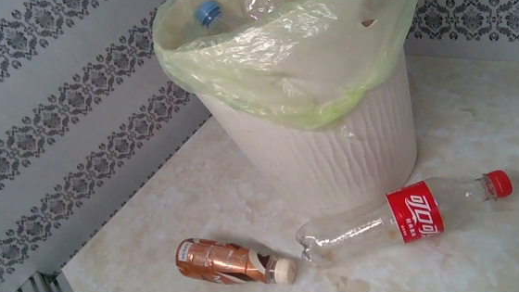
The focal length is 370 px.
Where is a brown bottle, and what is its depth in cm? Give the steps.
Location: (220, 262)
Edges: (176, 256), (295, 272)
Size in pixels = sqrt((295 - 176)^2 + (272 - 256)^2) = 120 px
Physical size ≈ 16.5 cm
Distance from the camera = focal length * physical size / size in pixels = 370 * 16.5 / 120 = 50.9 cm
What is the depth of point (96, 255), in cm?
69.4
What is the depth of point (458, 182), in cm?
41.7
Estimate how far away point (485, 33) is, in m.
0.54
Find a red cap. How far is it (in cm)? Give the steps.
Location: (500, 179)
Edges: (495, 170), (507, 196)
Size in pixels = sqrt((507 - 495)^2 + (196 - 170)^2) = 29 px
Physical size ≈ 2.9 cm
Distance from the camera = focal length * physical size / size in pixels = 370 * 2.9 / 29 = 37.0 cm
